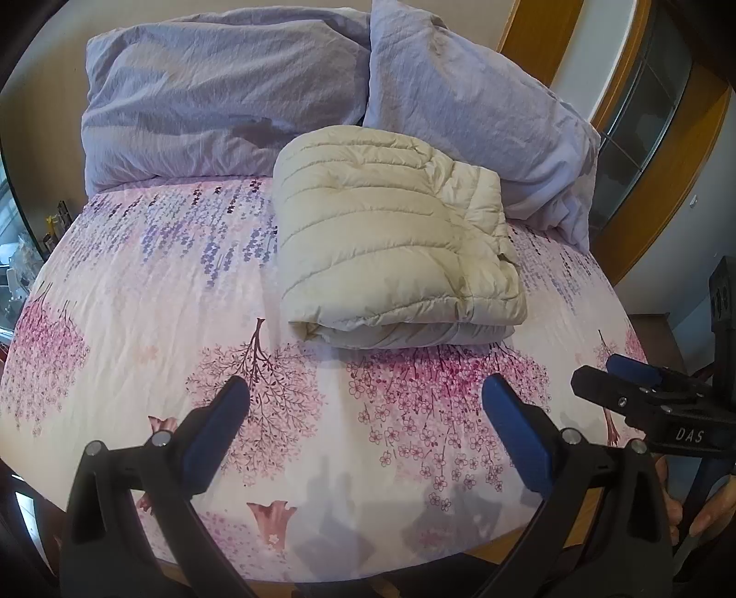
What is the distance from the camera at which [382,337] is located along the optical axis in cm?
25.4

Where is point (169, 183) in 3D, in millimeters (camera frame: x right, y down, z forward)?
(-348, -207, 380)

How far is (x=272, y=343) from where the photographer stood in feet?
0.856

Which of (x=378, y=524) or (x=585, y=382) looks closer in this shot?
(x=585, y=382)

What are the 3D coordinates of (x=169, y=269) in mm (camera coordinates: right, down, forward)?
(-238, -38, 280)

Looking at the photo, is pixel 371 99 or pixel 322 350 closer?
pixel 322 350

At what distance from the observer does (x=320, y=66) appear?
0.313 meters

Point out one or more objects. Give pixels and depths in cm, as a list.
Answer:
- flowered bedsheet (152,295): 25.4 cm
- lilac pillows (221,101): 30.6 cm
- cream quilted puffer jacket (391,239): 22.7 cm

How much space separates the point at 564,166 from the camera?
1.312 ft

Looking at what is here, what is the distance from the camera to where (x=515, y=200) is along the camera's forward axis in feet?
1.587

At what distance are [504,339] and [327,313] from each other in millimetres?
242

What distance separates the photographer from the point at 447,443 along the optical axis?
0.237 metres

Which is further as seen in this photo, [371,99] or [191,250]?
[371,99]

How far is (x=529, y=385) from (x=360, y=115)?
0.472 m

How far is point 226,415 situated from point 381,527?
184 millimetres

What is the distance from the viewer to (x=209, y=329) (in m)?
0.252

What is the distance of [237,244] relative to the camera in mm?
327

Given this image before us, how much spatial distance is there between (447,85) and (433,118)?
6.5 centimetres
